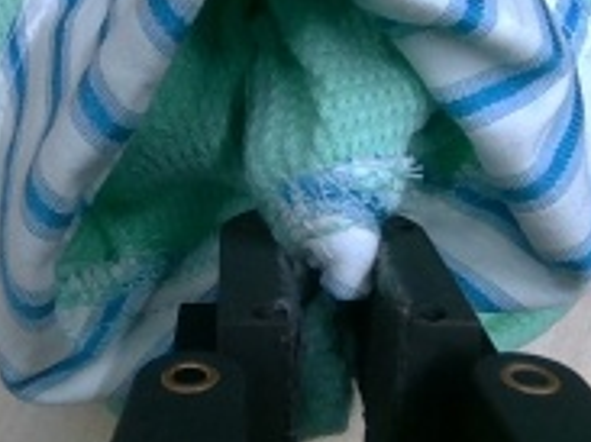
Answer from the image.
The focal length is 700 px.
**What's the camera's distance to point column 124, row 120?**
roughly 0.079 m

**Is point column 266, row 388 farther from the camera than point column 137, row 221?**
no

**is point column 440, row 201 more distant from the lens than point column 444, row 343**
yes

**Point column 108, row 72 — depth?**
roughly 0.077 m

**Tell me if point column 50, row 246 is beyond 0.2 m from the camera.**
no

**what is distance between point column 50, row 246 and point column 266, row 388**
roughly 0.034 m

